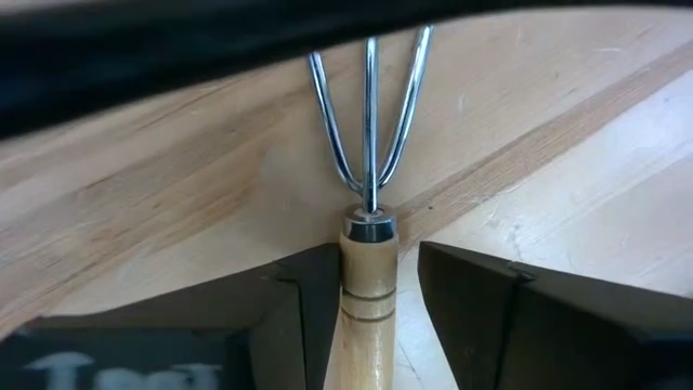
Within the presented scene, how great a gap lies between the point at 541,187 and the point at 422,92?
0.198 ft

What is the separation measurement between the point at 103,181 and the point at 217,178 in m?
0.03

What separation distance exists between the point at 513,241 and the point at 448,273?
0.207 feet

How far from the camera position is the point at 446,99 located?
0.11m

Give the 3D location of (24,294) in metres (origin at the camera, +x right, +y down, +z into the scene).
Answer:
(-0.089, 0.026, 0.095)

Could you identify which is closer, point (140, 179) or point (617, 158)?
point (140, 179)

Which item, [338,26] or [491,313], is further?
[338,26]

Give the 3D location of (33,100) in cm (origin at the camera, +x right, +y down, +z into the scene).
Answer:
(-7.1, -2.2, 7.8)

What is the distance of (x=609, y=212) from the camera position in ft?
0.46

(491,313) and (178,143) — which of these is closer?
(491,313)

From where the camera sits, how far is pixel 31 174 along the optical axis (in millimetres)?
86

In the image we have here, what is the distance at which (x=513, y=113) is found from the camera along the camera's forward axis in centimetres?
11.3

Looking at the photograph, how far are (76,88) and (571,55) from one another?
0.457ft

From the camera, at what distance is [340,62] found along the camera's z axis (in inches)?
3.73

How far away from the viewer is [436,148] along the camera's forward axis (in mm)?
111

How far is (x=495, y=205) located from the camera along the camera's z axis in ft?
0.41

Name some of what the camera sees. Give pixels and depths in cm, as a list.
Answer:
- fork (368,293): 10.6 cm

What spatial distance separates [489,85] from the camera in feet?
0.35
